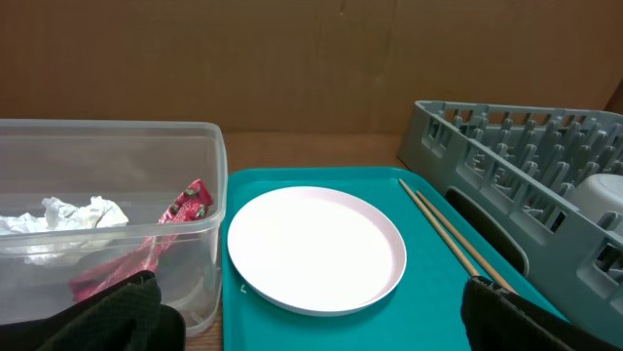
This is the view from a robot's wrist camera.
how far sideways is the grey dish rack at pixel (496, 162) from the tool tip
Report lengths in metres. Roughly is fine. Use signs: + is right.
0.22
From the wrist camera view, how far is the round white plate at pixel (316, 244) from the fingertips, in metres? Roughly is fine.
0.26
Please estimate how far the grey dish rack at pixel (496, 162) lies ahead of the gripper tips along its pointing axis. Report lengths in metres. Roughly is fine.
0.28
Should the end effector go left or right so it's aligned with the white tissue at pixel (68, 217)?
left
What is the forward (approach-axis) distance from the jaw tips to the white tissue at pixel (68, 217), in metres? Roughly is fine.
0.17
Relative to the gripper, how far over to the left or right is the red wrapper at pixel (187, 210), in metres? Roughly is fine. Positive means right.
-0.12
find the forward offset of the red wrapper at pixel (187, 210) from the fingertips along the gripper's axis
Report lengths in metres. Roughly is fine.
0.18
